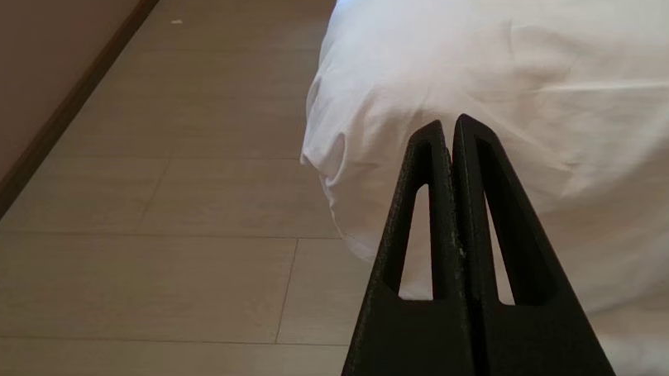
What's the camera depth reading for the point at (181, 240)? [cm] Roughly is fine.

About 99 centimeters.

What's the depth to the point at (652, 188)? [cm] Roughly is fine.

About 34 centimeters.

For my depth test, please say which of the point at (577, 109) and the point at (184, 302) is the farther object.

The point at (184, 302).

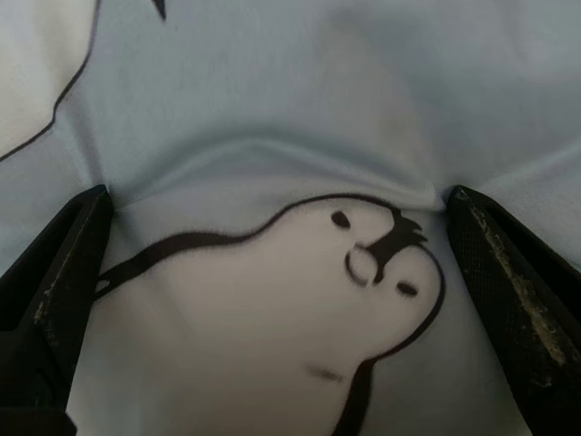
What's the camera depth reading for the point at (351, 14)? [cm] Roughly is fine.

About 11 centimeters.

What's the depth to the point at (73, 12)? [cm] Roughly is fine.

About 11 centimeters.

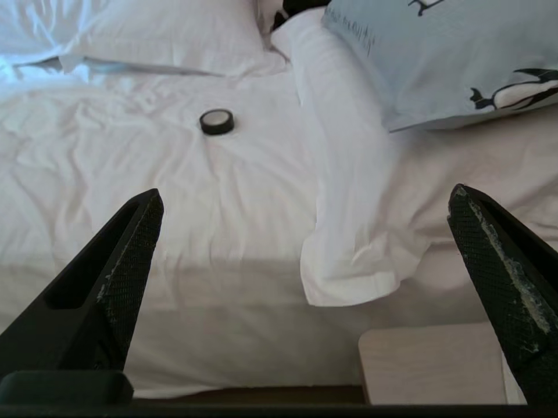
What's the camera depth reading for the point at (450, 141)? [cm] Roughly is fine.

About 35 centimeters.

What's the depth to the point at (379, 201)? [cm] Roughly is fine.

About 34 centimeters.

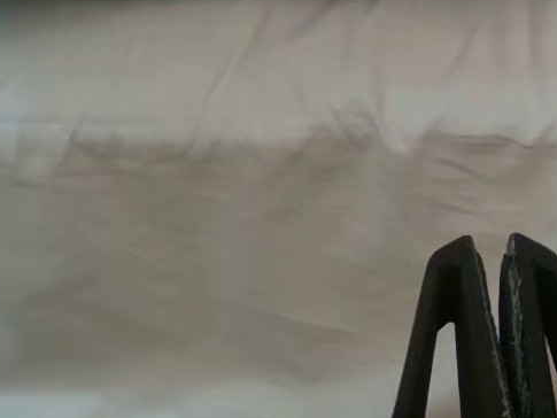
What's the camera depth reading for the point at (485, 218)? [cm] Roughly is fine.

About 36 centimeters.

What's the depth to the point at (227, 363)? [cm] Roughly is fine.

About 46 centimeters.

